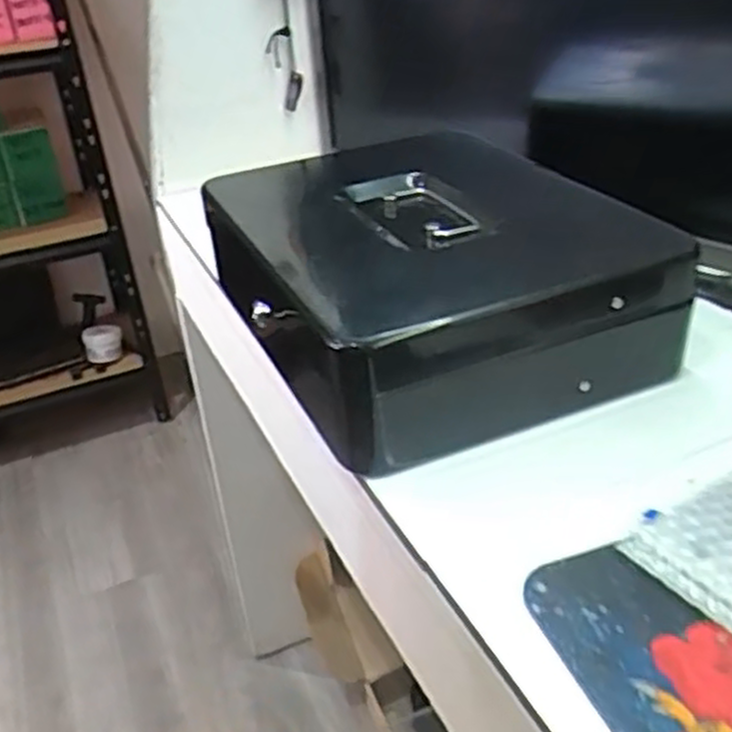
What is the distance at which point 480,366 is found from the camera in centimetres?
42.7

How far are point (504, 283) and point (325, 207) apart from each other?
18.6 centimetres

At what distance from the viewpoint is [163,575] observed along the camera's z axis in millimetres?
1472

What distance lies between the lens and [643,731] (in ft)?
0.994

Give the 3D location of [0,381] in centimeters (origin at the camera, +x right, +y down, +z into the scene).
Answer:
(-84.0, 3.7, 182.1)

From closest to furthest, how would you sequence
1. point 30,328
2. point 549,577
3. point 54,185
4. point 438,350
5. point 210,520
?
point 549,577 < point 438,350 < point 210,520 < point 54,185 < point 30,328

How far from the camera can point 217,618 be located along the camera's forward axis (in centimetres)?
138.4

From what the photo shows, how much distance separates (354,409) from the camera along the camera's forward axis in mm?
421

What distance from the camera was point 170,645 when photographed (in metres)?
1.397

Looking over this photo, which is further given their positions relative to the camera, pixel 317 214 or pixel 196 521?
pixel 196 521

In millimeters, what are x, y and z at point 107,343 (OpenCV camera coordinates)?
(-574, -51, 1760)

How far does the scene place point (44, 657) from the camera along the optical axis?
145.0cm

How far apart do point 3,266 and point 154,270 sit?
311 millimetres

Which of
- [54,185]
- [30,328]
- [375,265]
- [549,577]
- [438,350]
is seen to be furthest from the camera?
[30,328]

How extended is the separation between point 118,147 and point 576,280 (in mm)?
1563

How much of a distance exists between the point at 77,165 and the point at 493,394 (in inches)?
62.21

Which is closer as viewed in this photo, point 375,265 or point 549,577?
point 549,577

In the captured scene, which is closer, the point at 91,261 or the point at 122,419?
the point at 91,261

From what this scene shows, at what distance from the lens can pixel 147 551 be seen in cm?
151.3

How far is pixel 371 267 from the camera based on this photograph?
466 millimetres

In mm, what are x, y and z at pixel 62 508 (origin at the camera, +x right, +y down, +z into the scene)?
(-630, 296, 1645)

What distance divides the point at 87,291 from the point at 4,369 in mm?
336

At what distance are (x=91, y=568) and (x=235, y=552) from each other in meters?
0.339
